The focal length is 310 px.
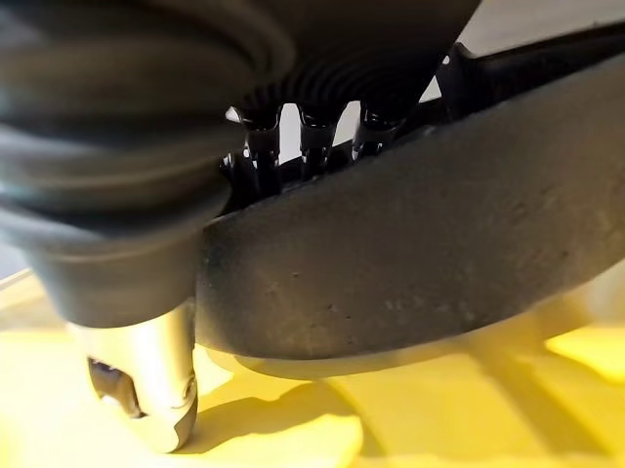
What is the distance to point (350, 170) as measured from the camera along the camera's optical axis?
66 millimetres

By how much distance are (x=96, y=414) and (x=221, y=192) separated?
111 millimetres

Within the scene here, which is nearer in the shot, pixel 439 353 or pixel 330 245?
pixel 330 245

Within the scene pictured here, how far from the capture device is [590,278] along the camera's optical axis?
7.0 cm

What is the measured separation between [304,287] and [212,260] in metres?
0.026

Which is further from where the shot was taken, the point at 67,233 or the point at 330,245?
the point at 330,245

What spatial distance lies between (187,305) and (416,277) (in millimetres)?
54

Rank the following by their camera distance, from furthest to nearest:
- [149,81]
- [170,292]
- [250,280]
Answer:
[250,280] → [170,292] → [149,81]

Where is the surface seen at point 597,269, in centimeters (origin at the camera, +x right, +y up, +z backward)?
(6.8, -0.5, -6.9)

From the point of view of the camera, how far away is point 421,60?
7.2cm

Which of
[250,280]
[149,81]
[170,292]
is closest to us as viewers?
[149,81]

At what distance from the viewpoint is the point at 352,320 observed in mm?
82

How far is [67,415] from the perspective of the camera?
0.120 meters

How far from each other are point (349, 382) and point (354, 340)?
2.5 centimetres

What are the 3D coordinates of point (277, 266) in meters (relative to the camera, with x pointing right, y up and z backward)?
(-0.005, -0.005, -0.079)

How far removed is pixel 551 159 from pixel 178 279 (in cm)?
7.8

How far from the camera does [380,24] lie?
5.8 cm

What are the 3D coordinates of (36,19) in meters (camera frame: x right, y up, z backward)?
(-0.029, 0.026, -0.034)

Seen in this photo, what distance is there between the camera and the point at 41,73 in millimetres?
37

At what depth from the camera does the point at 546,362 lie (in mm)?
91

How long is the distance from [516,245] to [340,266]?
0.039 m

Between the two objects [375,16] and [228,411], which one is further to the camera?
[228,411]

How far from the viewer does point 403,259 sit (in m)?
0.073
